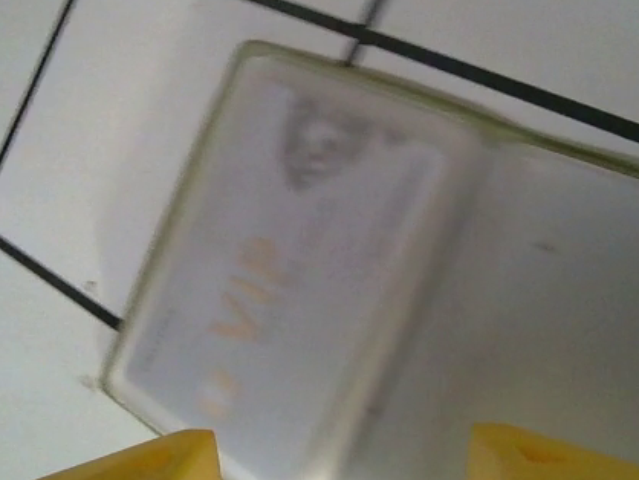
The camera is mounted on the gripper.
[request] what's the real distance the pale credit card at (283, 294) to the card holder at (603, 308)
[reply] roughly 6.9 centimeters
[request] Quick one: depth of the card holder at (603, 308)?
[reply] roughly 11.9 centimeters
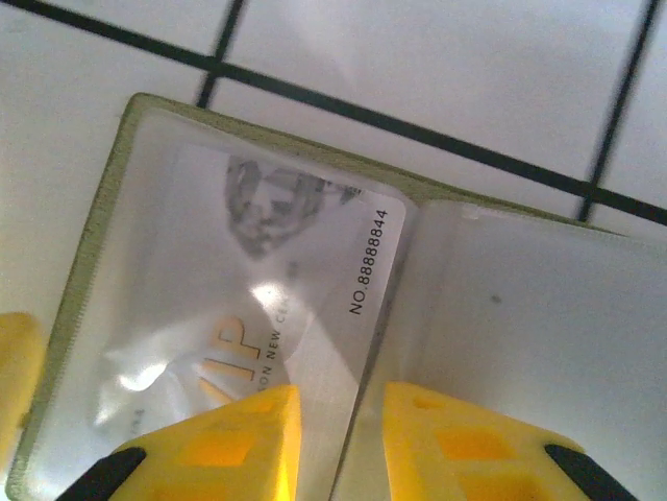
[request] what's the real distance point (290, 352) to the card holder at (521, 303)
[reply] roughly 5.5 centimeters
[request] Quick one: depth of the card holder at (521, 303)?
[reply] roughly 9.5 centimeters
